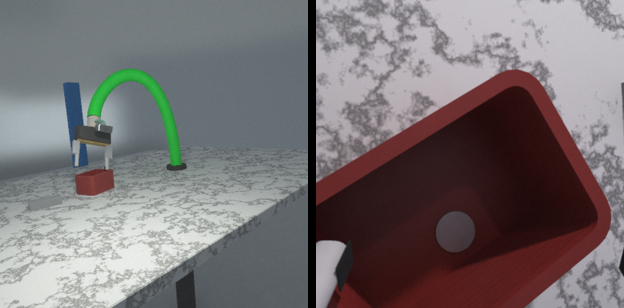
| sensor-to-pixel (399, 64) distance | 0.202m |
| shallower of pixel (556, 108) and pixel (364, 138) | pixel (364, 138) |
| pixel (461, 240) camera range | 0.203m |
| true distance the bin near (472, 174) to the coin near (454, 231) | 0.034m |
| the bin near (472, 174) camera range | 0.209m |
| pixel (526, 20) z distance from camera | 0.229m |
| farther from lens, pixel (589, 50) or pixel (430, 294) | pixel (589, 50) |
